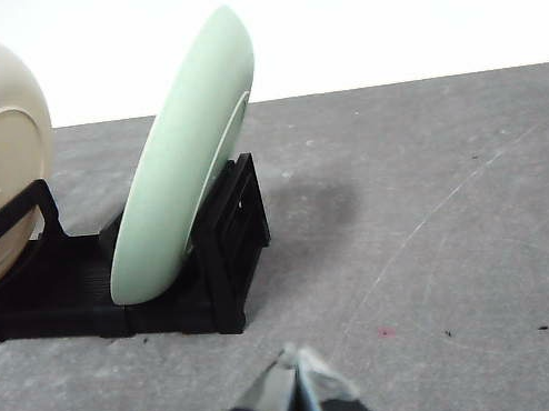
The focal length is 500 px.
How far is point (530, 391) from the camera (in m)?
0.254
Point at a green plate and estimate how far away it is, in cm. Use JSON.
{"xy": [198, 121], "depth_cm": 24.2}
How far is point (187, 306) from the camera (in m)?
0.322
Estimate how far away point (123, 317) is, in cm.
33.4
